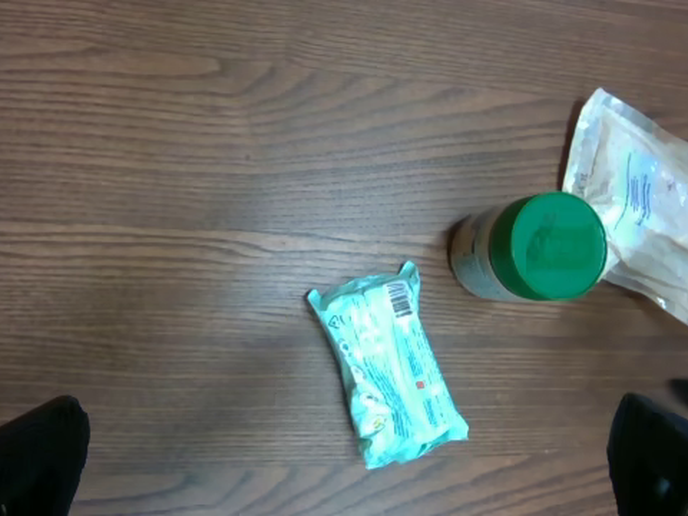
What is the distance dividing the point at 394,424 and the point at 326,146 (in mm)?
199

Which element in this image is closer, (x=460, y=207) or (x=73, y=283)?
(x=73, y=283)

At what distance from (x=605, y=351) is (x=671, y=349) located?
0.06 m

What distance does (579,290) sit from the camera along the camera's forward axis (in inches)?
11.05

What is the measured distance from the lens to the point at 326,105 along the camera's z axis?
0.34m

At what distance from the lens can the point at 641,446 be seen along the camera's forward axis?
0.281 ft

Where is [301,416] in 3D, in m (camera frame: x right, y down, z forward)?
(-0.030, 0.110, 0.322)

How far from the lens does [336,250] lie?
0.34 meters

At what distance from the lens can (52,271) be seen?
0.29 m

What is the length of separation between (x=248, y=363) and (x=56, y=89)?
0.22m

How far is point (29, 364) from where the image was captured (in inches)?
11.34

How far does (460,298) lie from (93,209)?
0.873 ft

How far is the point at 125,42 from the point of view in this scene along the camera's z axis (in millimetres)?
315

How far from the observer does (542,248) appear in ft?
0.91

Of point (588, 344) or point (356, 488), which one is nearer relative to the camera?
point (356, 488)

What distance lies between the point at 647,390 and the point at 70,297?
44.2 cm

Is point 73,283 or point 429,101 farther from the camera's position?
point 429,101

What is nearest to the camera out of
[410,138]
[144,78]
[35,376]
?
[35,376]

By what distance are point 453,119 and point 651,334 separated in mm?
242

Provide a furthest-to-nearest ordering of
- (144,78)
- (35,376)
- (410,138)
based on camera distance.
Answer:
(410,138)
(144,78)
(35,376)

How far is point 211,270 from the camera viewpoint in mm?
316

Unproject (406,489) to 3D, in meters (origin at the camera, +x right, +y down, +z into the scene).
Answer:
(0.045, 0.167, 0.335)

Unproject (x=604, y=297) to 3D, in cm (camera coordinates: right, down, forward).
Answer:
(21.1, 3.2, 38.1)
